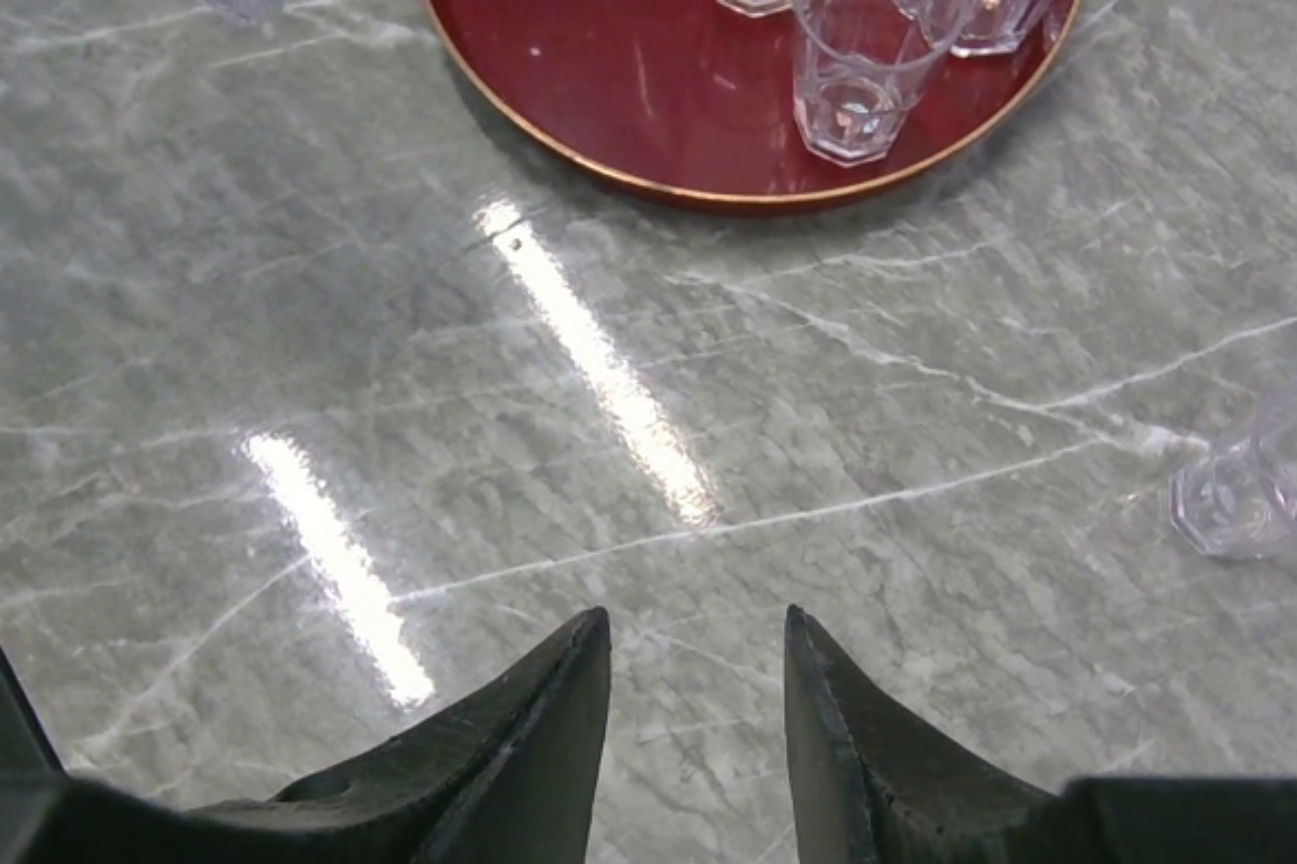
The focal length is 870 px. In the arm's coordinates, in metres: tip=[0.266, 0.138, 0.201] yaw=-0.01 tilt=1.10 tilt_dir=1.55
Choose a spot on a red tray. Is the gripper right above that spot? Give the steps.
Red tray: at (659, 93)
Where the gripper would land: (702, 682)
Gap right in the image ≈ -0.022 m
Gap up in the image ≈ 0.257 m
Image right, in the arm's axes = (cos(yaw), sin(yaw)) = (cos(-0.01), sin(-0.01)) = (1.000, -0.010)
Image up, in the arm's axes = (-sin(yaw), cos(yaw)) = (0.010, 1.000)
Move = gap right · image right + gap up · image up = -0.022 · (1.000, -0.010) + 0.257 · (0.010, 1.000) = (-0.019, 0.257) m
Target = tip + move = (0.266, 0.138) + (-0.019, 0.257) = (0.247, 0.395) m
Distance to move = √((-0.019)² + 0.257²) = 0.258 m
Lined up (within 0.02 m)? 0.258 ≥ 0.02, so no
